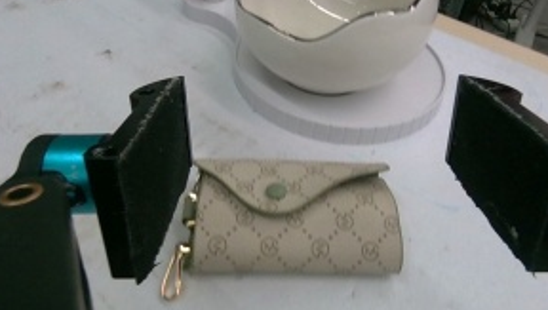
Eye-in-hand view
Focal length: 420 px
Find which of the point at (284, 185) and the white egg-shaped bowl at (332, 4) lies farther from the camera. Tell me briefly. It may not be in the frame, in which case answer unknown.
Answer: I think the white egg-shaped bowl at (332, 4).
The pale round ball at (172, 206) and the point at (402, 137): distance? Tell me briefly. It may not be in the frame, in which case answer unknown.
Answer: unknown
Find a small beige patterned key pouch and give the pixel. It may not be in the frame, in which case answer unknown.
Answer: (297, 219)
